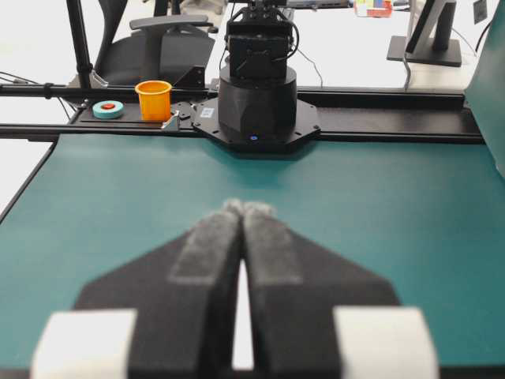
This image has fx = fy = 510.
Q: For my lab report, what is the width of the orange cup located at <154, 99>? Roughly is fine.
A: 5 centimetres
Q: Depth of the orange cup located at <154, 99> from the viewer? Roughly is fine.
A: 87 centimetres
